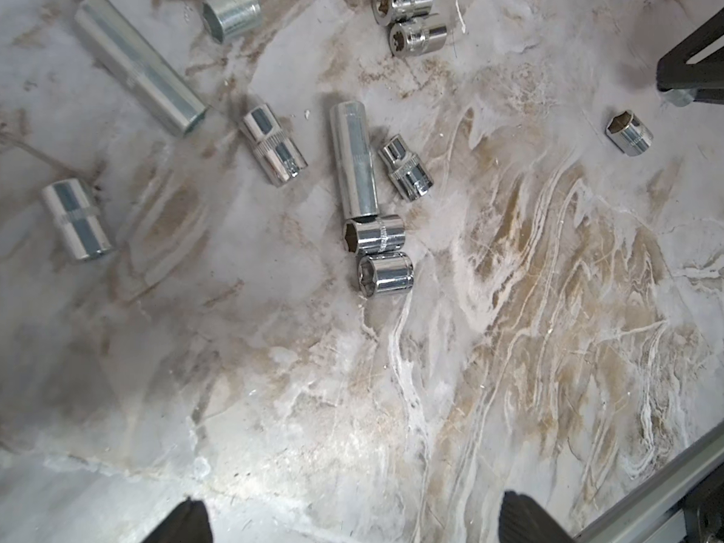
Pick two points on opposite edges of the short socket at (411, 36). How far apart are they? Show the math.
Actual size ≈ 2.9 cm
Edges: (389, 41), (447, 30)
Size in the image = √((447 - 389)² + (41 - 30)²) = 59 px
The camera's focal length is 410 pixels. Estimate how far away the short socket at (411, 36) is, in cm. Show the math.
Depth = focal length × actual size / size in the image = 410 × 2.9 / 59 = 20.2 cm
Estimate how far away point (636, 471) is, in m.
0.29
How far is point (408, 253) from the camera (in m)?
0.21
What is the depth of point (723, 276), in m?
0.34
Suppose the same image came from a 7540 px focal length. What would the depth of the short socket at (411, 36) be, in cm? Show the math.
Depth = focal length × actual size / size in the image = 7540 × 2.9 / 59 = 370.6 cm
